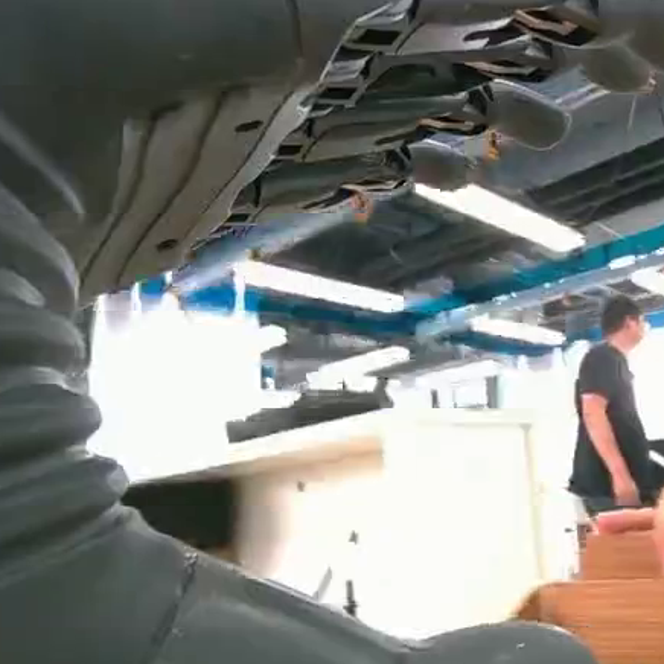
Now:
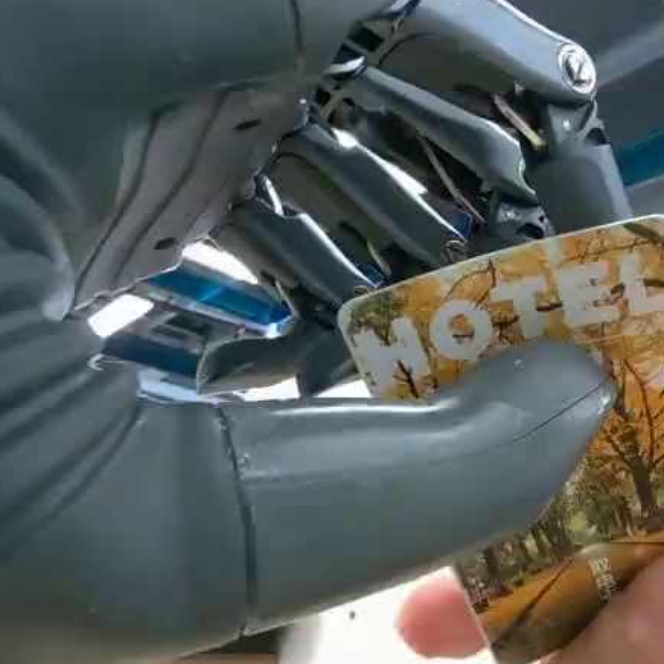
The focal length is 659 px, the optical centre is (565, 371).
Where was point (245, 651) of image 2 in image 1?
hidden
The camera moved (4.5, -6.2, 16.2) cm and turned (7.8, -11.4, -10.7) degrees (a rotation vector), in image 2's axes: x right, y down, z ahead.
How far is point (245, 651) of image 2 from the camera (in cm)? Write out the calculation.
Match in image 1: hidden, so can't triangulate
Depth ~ 88.6 cm
